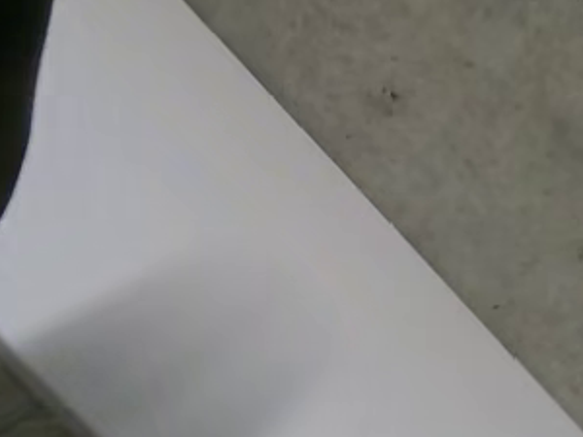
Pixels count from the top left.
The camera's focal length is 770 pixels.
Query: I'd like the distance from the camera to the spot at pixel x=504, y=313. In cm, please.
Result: About 62.9 centimetres.
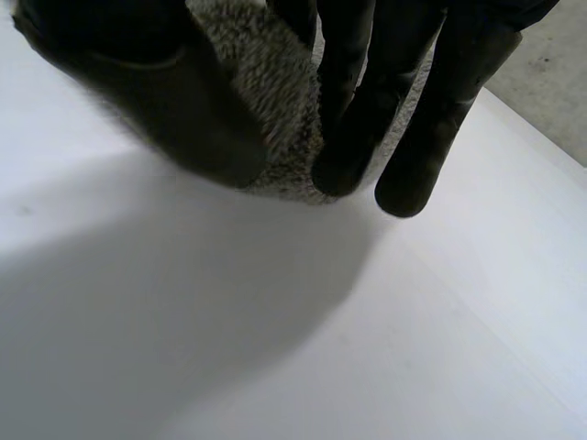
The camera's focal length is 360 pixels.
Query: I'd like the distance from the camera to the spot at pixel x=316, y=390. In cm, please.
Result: About 18.3 centimetres.
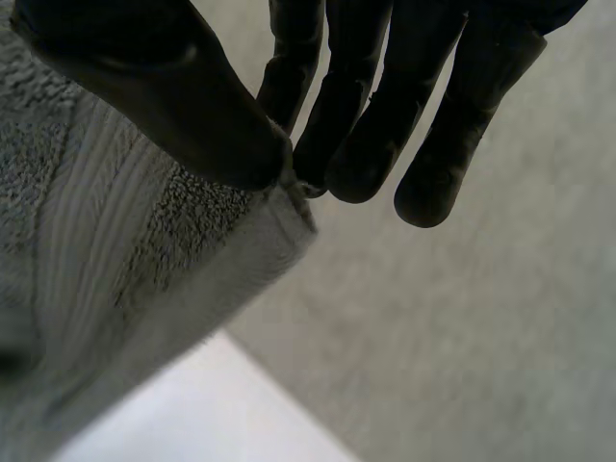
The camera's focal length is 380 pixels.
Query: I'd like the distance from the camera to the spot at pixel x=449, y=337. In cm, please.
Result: About 65.9 centimetres.
